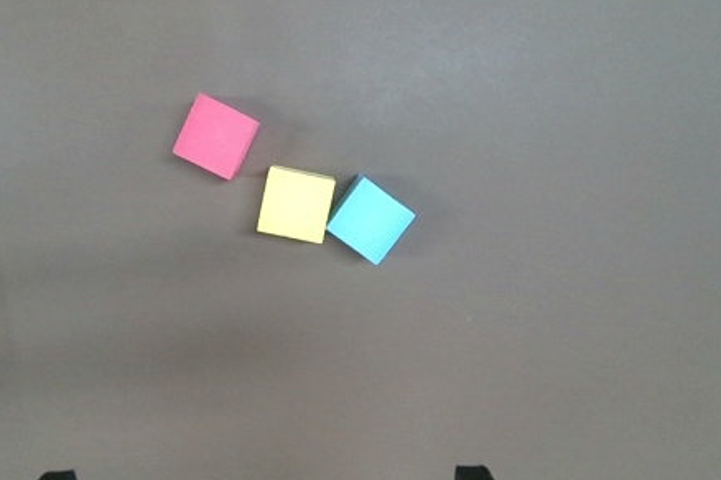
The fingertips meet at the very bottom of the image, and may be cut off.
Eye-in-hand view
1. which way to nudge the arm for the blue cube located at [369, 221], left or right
Right, that's it.
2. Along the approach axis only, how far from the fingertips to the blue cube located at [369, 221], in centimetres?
The blue cube located at [369, 221] is 43.3 cm ahead.
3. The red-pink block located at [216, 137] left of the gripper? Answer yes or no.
Yes
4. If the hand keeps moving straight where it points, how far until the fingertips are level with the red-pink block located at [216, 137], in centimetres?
Around 43.0 cm to go.
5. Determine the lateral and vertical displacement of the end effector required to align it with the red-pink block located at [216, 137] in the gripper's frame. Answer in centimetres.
The alignment correction needed for the red-pink block located at [216, 137] in the tool frame is 7.0 cm to the left and 11.1 cm up.
